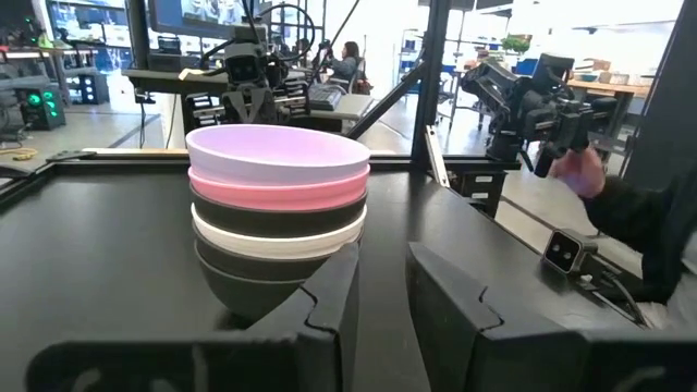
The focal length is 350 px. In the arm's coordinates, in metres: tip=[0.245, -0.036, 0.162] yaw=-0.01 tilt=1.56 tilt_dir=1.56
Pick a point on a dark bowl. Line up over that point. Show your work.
Dark bowl: pixel (243, 221)
Going straight down, the gripper lands: below the image
Error right in the image ≈ -0.084 m
Error up in the image ≈ 0.132 m
Image right, in the arm's axes = (cos(yaw), sin(yaw)) = (cos(-0.01), sin(-0.01)) = (1.000, -0.010)
Image up, in the arm's axes = (-sin(yaw), cos(yaw)) = (0.010, 1.000)
Move = error right × image right + error up × image up = -0.084 × (1.000, -0.010) + 0.132 × (0.010, 1.000) = (-0.083, 0.133) m
New position = tip + move = (0.245, -0.036) + (-0.083, 0.133) = (0.162, 0.097) m
Length of the move = √((-0.083)² + 0.133²) = 0.157 m
Lined up before the move (within 0.02 m)? 0.157 ≥ 0.02, so no
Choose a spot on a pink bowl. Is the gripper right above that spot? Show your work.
Pink bowl: pixel (328, 195)
Going straight down, the gripper lands: below the image
Error right in the image ≈ -0.025 m
Error up in the image ≈ 0.145 m
Image right, in the arm's axes = (cos(yaw), sin(yaw)) = (cos(-0.01), sin(-0.01)) = (1.000, -0.010)
Image up, in the arm's axes = (-sin(yaw), cos(yaw)) = (0.010, 1.000)
Move = error right × image right + error up × image up = -0.025 × (1.000, -0.010) + 0.145 × (0.010, 1.000) = (-0.024, 0.145) m
New position = tip + move = (0.245, -0.036) + (-0.024, 0.145) = (0.221, 0.109) m
Length of the move = √((-0.024)² + 0.145²) = 0.147 m
Lined up (within 0.02 m)? 0.147 ≥ 0.02, so no
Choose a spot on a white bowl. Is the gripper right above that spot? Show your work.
White bowl: pixel (301, 248)
Going straight down, the gripper lands: below the image
Error right in the image ≈ -0.043 m
Error up in the image ≈ 0.135 m
Image right, in the arm's axes = (cos(yaw), sin(yaw)) = (cos(-0.01), sin(-0.01)) = (1.000, -0.010)
Image up, in the arm's axes = (-sin(yaw), cos(yaw)) = (0.010, 1.000)
Move = error right × image right + error up × image up = -0.043 × (1.000, -0.010) + 0.135 × (0.010, 1.000) = (-0.042, 0.135) m
New position = tip + move = (0.245, -0.036) + (-0.042, 0.135) = (0.203, 0.099) m
Length of the move = √((-0.042)² + 0.135²) = 0.141 m
Lined up (within 0.02 m)? 0.141 ≥ 0.02, so no
